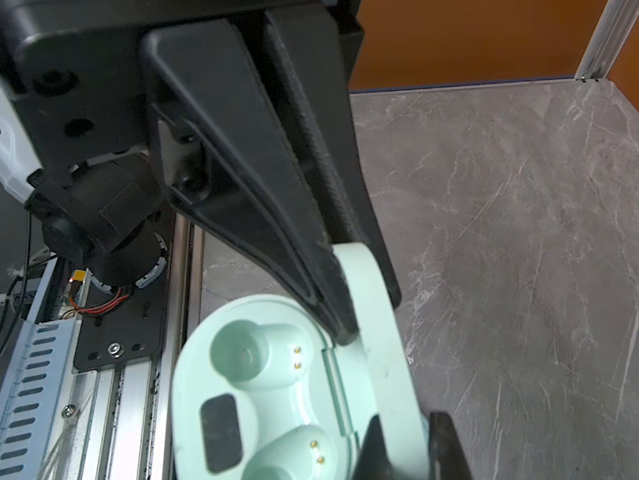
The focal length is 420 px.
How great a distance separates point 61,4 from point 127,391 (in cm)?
39.1

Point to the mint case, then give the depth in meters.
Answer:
[280, 403], 0.104 meters

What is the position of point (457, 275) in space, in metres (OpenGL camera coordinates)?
(0.160, -0.038, -0.467)

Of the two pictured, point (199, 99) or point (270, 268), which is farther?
point (270, 268)

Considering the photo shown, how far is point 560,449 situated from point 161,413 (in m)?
0.357

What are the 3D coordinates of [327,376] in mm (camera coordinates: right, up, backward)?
(3, -30, -105)

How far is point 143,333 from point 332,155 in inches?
15.45

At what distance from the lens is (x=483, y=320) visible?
1.426ft

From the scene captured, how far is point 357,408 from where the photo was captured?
100mm

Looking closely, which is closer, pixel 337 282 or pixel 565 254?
pixel 337 282

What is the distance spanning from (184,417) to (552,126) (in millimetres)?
670

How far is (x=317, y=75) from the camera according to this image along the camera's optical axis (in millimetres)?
110

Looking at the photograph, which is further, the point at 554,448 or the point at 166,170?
the point at 554,448

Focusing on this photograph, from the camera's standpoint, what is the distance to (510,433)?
37.5 cm

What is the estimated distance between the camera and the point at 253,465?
10.0 cm

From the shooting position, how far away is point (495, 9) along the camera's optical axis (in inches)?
24.05

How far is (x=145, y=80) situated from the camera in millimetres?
107

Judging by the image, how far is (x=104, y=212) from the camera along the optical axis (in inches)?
14.62
